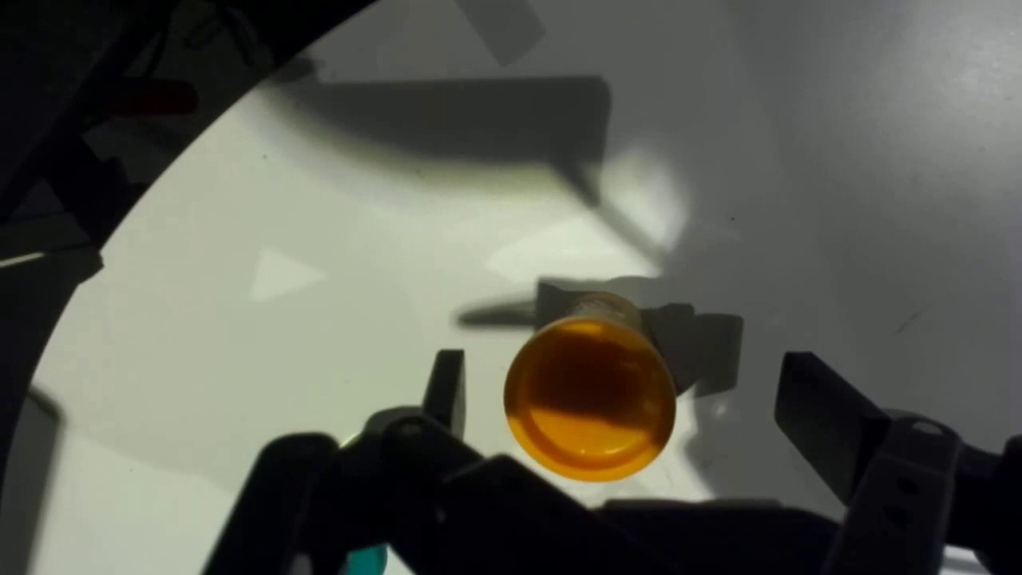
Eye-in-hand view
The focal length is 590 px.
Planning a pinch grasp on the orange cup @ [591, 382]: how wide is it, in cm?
5.1
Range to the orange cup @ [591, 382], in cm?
17.5
